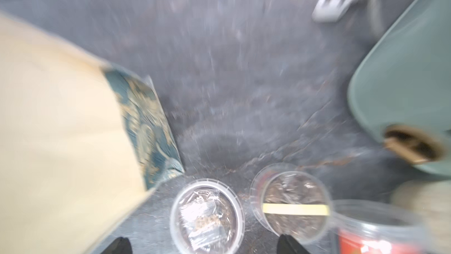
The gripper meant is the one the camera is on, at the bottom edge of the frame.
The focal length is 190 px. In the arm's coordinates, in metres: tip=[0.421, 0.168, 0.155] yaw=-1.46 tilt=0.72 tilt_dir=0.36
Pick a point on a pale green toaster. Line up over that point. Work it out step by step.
Pale green toaster: at (417, 73)
Where the gripper would land: (223, 218)
Offset right in the image ≈ 0.143 m
Offset up in the image ≈ 0.100 m
Image right, in the arm's axes = (cos(yaw), sin(yaw)) = (cos(-1.46), sin(-1.46)) = (0.111, -0.994)
Image up, in the arm's axes = (-sin(yaw), cos(yaw)) = (0.994, 0.111)
Move = offset right × image right + offset up × image up = 0.143 × (0.111, -0.994) + 0.100 × (0.994, 0.111) = (0.115, -0.131) m
Target = tip + move = (0.421, 0.168) + (0.115, -0.131) = (0.536, 0.037) m
Distance to move = √(0.115² + (-0.131)²) = 0.174 m
Already lined up (within 0.02 m)? 0.174 ≥ 0.02, so no
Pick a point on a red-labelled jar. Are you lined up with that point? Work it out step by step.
Red-labelled jar: at (374, 247)
Where the gripper would land: (223, 218)
Offset right in the image ≈ 0.118 m
Offset up in the image ≈ -0.015 m
Image right, in the arm's axes = (cos(yaw), sin(yaw)) = (cos(-1.46), sin(-1.46)) = (0.111, -0.994)
Image up, in the arm's axes = (-sin(yaw), cos(yaw)) = (0.994, 0.111)
Move = offset right × image right + offset up × image up = 0.118 × (0.111, -0.994) + (-0.015) × (0.994, 0.111) = (-0.002, -0.119) m
Target = tip + move = (0.421, 0.168) + (-0.002, -0.119) = (0.419, 0.049) m
Distance to move = √((-0.002)² + (-0.119)²) = 0.119 m
Lined up (within 0.02 m)? 0.119 ≥ 0.02, so no
